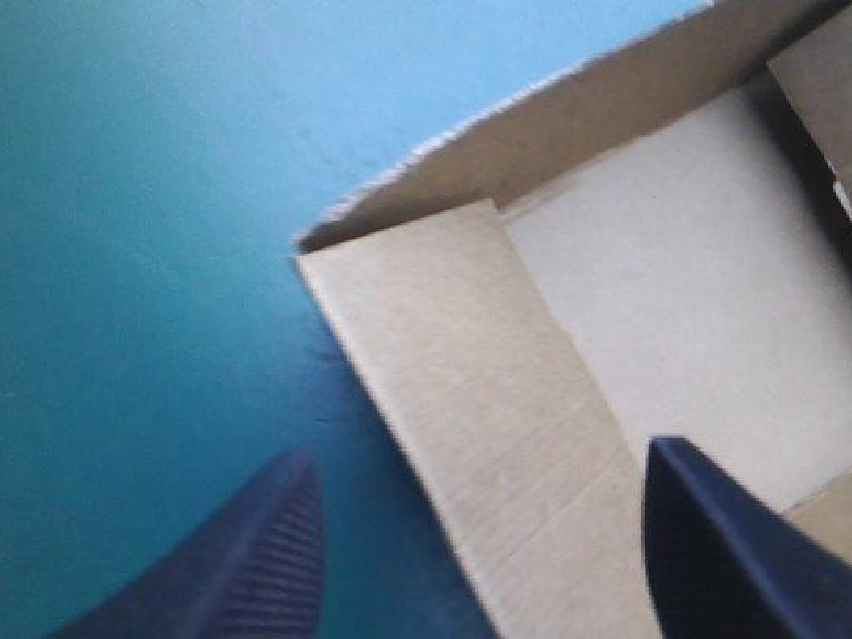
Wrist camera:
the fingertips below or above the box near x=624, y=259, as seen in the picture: below
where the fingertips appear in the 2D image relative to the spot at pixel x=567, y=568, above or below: above
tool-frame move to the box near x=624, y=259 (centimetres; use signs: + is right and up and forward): (6.8, -3.6, 22.9)
